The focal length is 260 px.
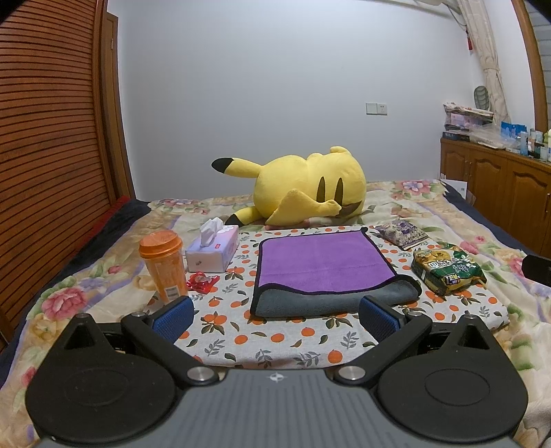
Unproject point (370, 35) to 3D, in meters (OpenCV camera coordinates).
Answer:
(0.700, -1.541, 1.396)

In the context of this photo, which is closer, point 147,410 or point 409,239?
point 147,410

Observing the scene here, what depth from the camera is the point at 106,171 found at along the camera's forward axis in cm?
84.5

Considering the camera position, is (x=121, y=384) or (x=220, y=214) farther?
(x=220, y=214)

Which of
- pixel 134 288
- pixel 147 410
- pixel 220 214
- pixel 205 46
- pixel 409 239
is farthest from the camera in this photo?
pixel 205 46

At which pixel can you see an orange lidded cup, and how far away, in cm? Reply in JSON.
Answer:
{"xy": [164, 265], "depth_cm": 40.9}

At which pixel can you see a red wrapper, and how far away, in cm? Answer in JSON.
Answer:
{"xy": [201, 282], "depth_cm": 50.8}

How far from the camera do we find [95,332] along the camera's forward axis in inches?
2.74

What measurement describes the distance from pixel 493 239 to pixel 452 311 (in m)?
0.480

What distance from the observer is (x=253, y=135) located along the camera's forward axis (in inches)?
68.79

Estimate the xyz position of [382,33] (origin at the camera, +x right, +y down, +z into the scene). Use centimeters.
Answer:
(80.4, -158.4, 137.6)

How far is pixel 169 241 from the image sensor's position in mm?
412

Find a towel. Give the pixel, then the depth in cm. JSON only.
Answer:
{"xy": [320, 262], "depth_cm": 56.9}

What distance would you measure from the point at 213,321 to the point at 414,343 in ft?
1.280

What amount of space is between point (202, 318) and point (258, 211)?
0.540m

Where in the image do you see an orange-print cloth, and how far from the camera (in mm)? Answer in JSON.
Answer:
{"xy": [276, 338], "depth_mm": 372}

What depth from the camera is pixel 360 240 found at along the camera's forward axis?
0.658 metres

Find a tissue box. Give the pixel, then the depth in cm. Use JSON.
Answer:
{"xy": [214, 252], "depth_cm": 54.6}

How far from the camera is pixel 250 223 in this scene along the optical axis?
0.899 meters

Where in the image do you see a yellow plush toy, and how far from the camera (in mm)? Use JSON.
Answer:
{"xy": [310, 190], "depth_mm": 807}

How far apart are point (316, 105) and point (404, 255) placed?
1.472 m

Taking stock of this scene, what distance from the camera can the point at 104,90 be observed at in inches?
28.80

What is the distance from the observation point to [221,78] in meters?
1.562
